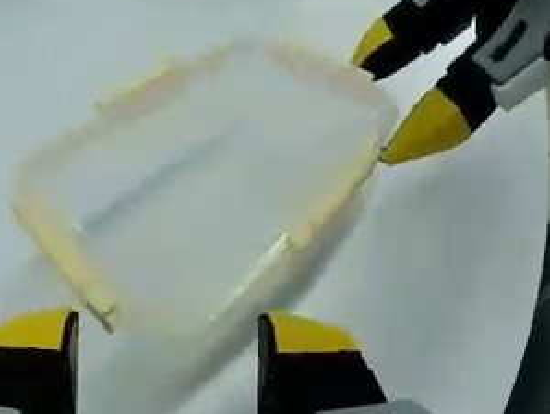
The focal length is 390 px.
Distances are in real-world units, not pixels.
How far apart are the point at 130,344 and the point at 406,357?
0.135 m

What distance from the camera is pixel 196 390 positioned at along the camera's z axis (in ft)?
0.525

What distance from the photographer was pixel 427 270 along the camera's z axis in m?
0.216

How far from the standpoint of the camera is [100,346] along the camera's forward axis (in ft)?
0.535

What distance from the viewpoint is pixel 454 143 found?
0.175 meters

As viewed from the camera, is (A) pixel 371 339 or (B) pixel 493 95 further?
(A) pixel 371 339

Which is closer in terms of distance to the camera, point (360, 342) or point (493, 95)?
point (493, 95)

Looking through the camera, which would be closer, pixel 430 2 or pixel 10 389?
pixel 10 389

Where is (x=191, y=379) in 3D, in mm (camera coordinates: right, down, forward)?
(-33, 79, 162)

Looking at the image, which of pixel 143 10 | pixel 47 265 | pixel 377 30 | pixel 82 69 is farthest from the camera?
pixel 143 10

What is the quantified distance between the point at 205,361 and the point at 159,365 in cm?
2.1

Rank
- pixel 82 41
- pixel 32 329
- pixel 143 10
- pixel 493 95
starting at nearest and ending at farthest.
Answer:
1. pixel 32 329
2. pixel 493 95
3. pixel 82 41
4. pixel 143 10

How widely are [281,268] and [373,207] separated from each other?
75 mm

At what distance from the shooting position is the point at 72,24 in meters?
0.355

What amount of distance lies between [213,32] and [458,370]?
0.359m

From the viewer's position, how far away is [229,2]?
1.372 ft

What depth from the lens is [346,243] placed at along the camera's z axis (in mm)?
222

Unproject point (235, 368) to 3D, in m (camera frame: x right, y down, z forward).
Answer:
(-0.014, 0.075, 0.170)

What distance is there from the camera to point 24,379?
0.217ft

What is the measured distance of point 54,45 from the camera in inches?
12.71

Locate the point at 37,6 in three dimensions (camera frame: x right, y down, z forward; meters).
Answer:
(-0.298, -0.255, 0.385)

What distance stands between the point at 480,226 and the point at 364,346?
122 mm

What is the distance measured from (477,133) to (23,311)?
35.1cm
